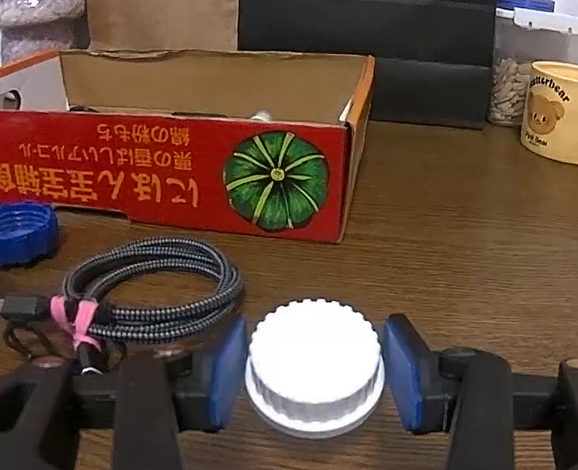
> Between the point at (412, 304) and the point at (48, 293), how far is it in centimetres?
18.4 centimetres
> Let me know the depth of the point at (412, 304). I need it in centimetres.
26.6 centimetres
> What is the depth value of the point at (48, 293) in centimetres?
26.8 centimetres
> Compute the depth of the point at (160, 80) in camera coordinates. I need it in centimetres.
52.7 centimetres
